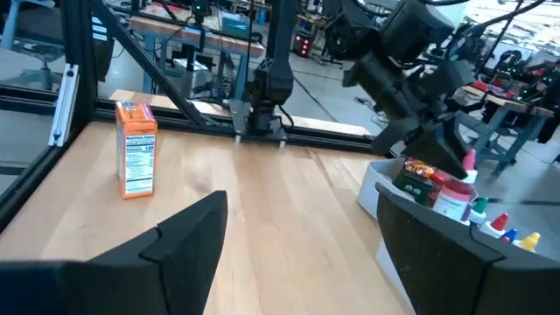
Prompt: How much is the distance from the point at <93, 130> to the point at <532, 93>? In centimetres, please.
Response: 397.2 cm

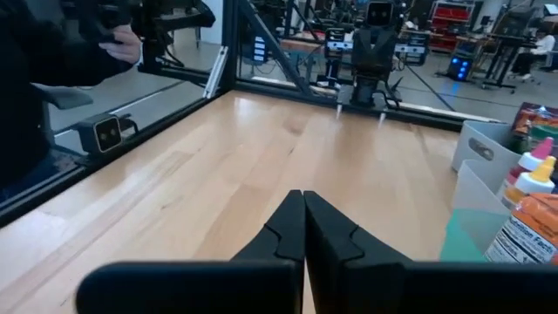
Prompt: How much is the distance from the point at <518, 31> to the point at <552, 83>? In centimetres, please.
Response: 93.7 cm

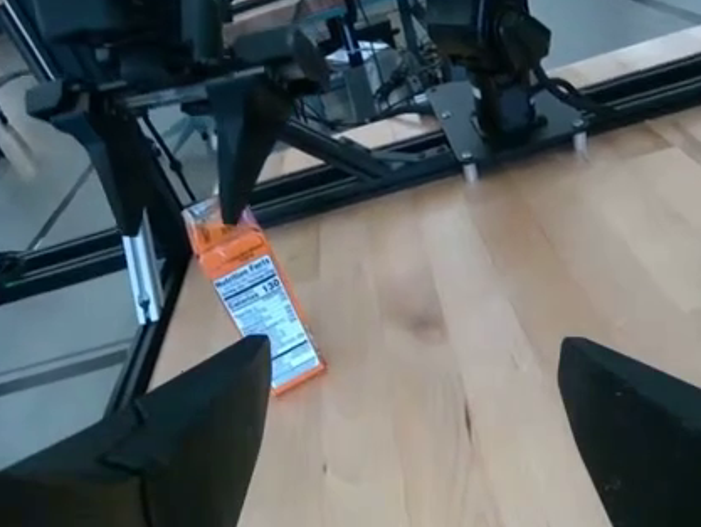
Prompt: How much is the distance from the point at <419, 199> to the point at <459, 162>? In centimetres, please.
Response: 5.4 cm

